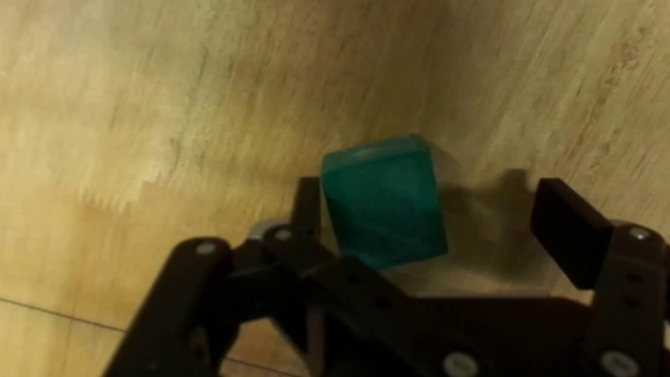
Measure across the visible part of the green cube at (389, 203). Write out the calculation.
Actual size ≈ 3.8 cm
Opposite edges: (329, 217), (438, 192)
Size in the image = √((438 - 329)² + (217 - 192)²) = 112 px
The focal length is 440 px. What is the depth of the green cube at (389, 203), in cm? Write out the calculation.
Depth = focal length × actual size / size in the image = 440 × 3.8 / 112 = 14.9 cm
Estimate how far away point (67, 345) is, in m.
0.193
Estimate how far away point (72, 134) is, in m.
0.174
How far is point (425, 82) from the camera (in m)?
0.168
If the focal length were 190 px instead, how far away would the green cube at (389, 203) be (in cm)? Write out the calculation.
Depth = focal length × actual size / size in the image = 190 × 3.8 / 112 = 6.4 cm
